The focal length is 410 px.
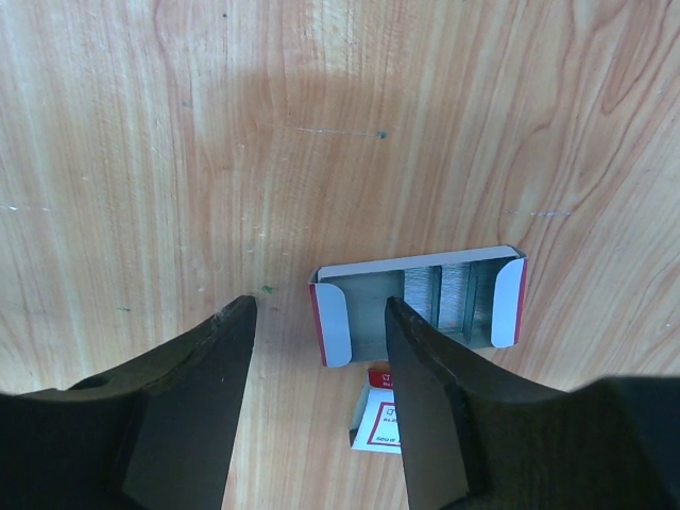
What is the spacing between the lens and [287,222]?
0.137 metres

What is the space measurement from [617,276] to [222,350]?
141mm

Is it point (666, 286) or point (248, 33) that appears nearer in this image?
point (248, 33)

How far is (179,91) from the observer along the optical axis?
115 millimetres

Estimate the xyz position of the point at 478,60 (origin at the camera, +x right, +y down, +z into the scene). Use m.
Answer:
(0.039, -0.053, 0.113)

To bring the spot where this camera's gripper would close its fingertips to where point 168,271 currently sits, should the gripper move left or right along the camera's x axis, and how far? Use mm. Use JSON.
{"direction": "left", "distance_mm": 53}

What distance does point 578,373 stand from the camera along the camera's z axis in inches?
6.89

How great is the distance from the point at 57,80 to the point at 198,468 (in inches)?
4.26

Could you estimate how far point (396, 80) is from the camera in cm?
11.6

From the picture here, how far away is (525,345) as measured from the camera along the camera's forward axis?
0.167 m

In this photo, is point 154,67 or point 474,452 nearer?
point 474,452

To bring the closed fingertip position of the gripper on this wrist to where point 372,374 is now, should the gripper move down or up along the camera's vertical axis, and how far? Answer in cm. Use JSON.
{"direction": "down", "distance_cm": 3.0}

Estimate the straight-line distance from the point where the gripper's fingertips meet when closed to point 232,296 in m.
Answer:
0.032

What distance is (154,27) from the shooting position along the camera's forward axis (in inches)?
4.23

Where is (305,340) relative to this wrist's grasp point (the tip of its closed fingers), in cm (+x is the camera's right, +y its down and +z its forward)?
(-0.6, 1.5, 1.3)

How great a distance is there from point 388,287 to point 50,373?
14.2 cm

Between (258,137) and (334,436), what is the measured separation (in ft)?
0.458

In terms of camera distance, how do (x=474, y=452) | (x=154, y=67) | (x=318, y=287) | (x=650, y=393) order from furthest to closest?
(x=318, y=287) → (x=154, y=67) → (x=474, y=452) → (x=650, y=393)

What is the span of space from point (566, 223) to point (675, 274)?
0.052 meters

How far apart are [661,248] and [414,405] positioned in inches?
4.50

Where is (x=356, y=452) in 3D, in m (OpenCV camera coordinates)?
(0.009, 0.096, 0.197)

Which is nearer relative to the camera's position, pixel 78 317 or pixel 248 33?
pixel 248 33

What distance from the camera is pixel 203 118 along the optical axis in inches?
4.69

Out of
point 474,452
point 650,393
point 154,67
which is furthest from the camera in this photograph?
point 154,67

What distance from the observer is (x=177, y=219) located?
0.442 feet

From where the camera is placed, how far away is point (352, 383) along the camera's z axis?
0.174 m

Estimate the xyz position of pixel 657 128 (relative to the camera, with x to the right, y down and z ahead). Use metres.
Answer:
(0.097, -0.038, 0.124)
